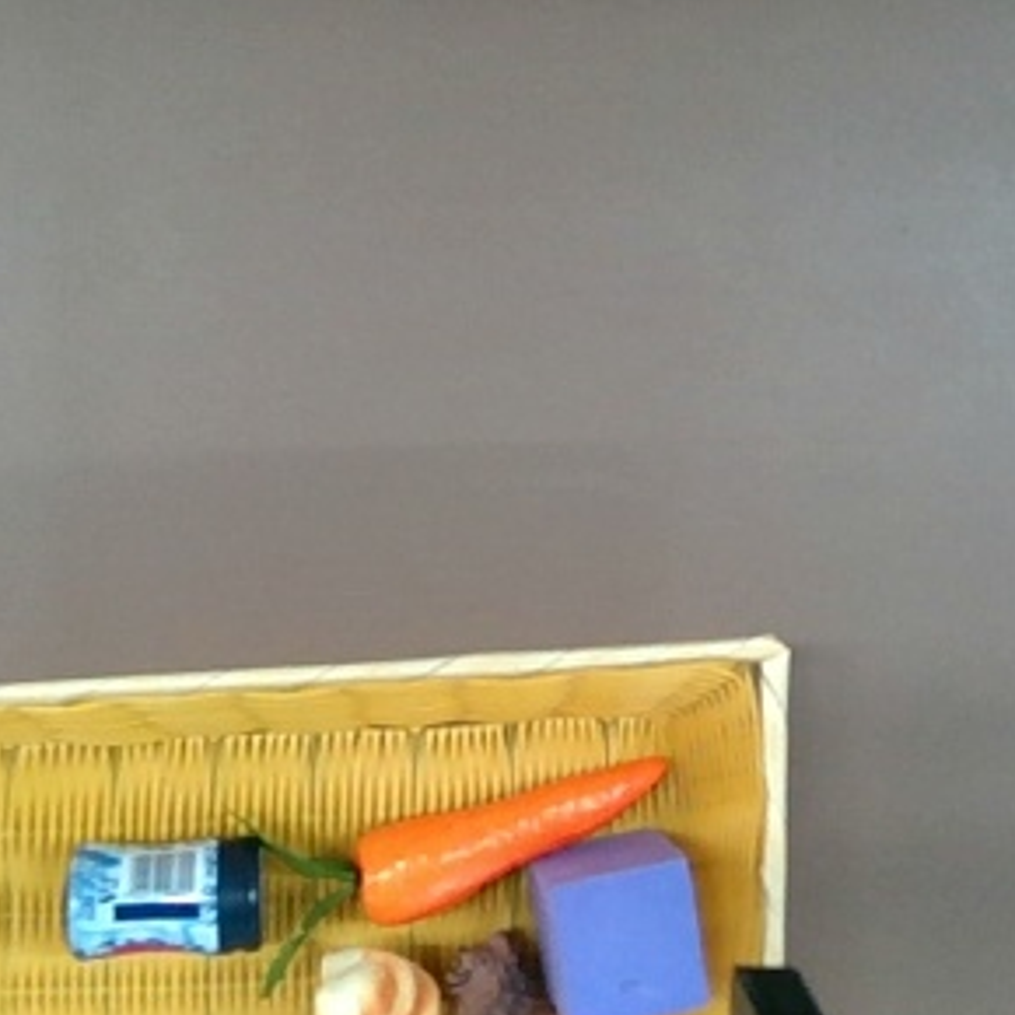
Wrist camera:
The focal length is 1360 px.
The small bottle has a width of 4.2 centimetres.
Along its longest axis, the small bottle measures 7.7 centimetres.
The distance between the lens and the orange carrot at pixel (432, 862) is 56.5 centimetres.
Straight-line distance, the small bottle at pixel (173, 897) to the orange carrot at pixel (432, 862): 10.7 centimetres.
